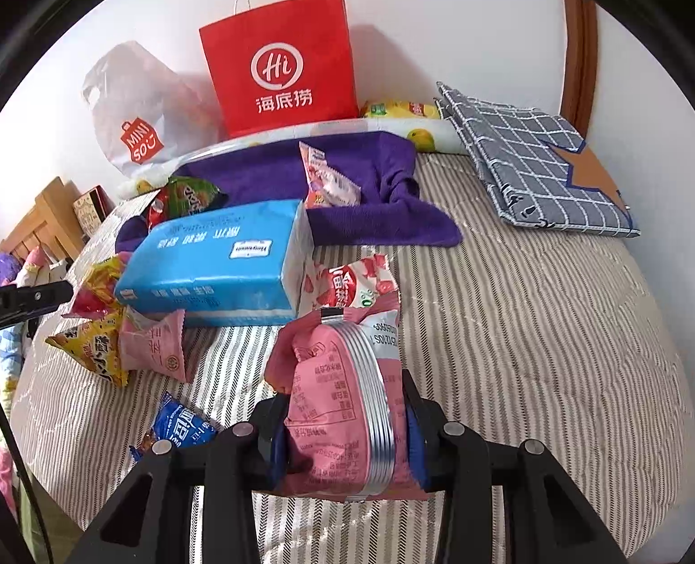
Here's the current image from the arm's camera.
farther from camera: the striped quilted bed @ (x=509, y=336) or the checked cloth @ (x=532, y=160)? Answer: The checked cloth.
Please report the distance between the lens and the small blue packet @ (x=182, y=427). Answer: Approximately 13.5 cm.
What's the z-distance of the blue tissue pack @ (x=216, y=268) from the camera? Answer: It's roughly 16.3 cm from the lens.
What's the 3D distance the purple towel @ (x=379, y=218) to the checked cloth @ (x=532, y=160)? Answer: roughly 26.1 cm
which one is more distant the surface at (x=260, y=319) or the surface at (x=283, y=155) Answer: The surface at (x=283, y=155).
The blue tissue pack @ (x=216, y=268) from the striped quilted bed @ (x=509, y=336), distance? Answer: 20.8 cm or so.
Out of the purple towel @ (x=379, y=218) and the surface at (x=513, y=407), which one is the farther away? Answer: The purple towel @ (x=379, y=218) is more distant.
How much further from the camera does the surface at (x=415, y=122) appear to be than the surface at (x=453, y=343)? Answer: Around 18.2 cm, I think.
